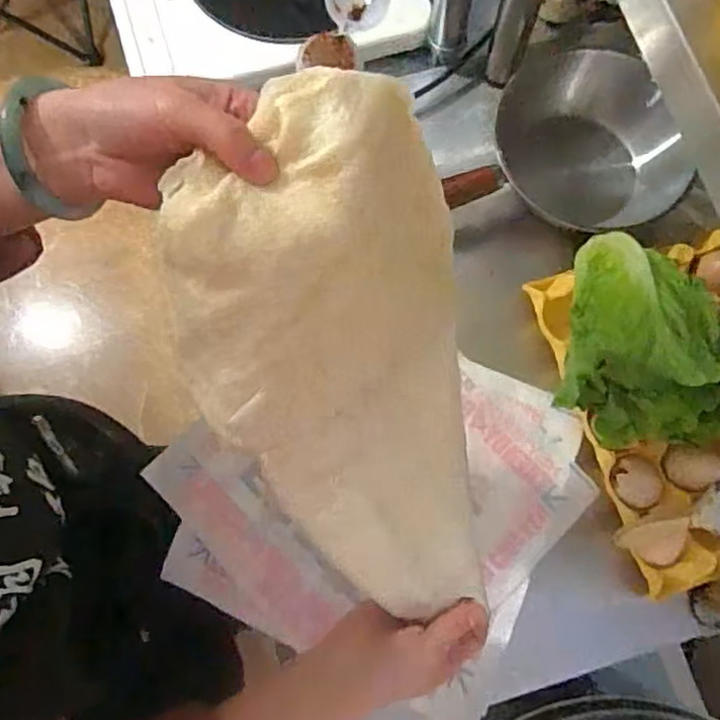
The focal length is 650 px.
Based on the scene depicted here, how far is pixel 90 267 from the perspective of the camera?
1332mm

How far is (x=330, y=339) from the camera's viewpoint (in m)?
0.333

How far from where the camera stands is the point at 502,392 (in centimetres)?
57.5

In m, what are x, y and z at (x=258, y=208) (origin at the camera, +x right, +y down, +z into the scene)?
(-0.047, -0.070, 0.300)

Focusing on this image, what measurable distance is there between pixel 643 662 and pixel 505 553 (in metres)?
0.324

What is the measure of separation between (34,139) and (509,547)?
443 mm

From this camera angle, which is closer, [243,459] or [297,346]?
[297,346]

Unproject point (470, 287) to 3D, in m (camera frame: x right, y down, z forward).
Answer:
(0.111, -0.072, 0.646)

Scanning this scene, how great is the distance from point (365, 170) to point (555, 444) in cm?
34.4

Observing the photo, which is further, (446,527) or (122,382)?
(122,382)

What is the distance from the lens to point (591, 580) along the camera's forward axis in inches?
23.09

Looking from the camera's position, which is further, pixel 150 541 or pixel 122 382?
pixel 122 382

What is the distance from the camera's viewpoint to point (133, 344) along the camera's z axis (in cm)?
137.0

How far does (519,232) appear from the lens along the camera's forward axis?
0.668 meters

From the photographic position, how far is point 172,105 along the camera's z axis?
11.37 inches

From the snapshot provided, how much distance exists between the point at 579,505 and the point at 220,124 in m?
0.428

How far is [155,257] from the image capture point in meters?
1.331

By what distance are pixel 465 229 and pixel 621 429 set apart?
28.8 centimetres

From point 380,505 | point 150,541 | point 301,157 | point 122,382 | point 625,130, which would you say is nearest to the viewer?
point 301,157

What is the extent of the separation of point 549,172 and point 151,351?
0.968 m

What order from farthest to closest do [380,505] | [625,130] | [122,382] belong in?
1. [122,382]
2. [625,130]
3. [380,505]

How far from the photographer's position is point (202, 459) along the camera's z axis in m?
0.554

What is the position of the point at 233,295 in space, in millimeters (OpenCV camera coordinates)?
(-61, -31, 309)
